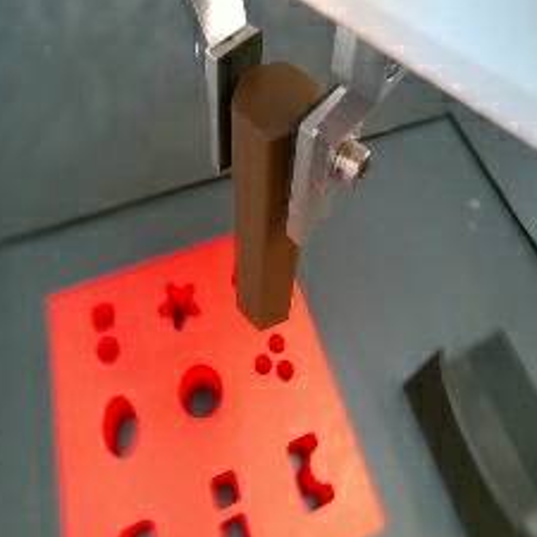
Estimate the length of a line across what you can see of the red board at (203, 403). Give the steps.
Real size ≈ 23.8 cm
Opposite edges: (55, 413), (338, 395)
Apparent size = √((338 − 55)² + (413 − 395)²) = 284 px
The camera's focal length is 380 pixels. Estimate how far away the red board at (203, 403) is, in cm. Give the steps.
Depth = focal length × real size / apparent size = 380 × 23.8 / 284 = 31.8 cm
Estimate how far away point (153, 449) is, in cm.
29.8
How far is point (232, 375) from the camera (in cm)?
32.6
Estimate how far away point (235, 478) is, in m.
0.298
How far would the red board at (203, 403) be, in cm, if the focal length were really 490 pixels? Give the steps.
Depth = focal length × real size / apparent size = 490 × 23.8 / 284 = 41.1 cm
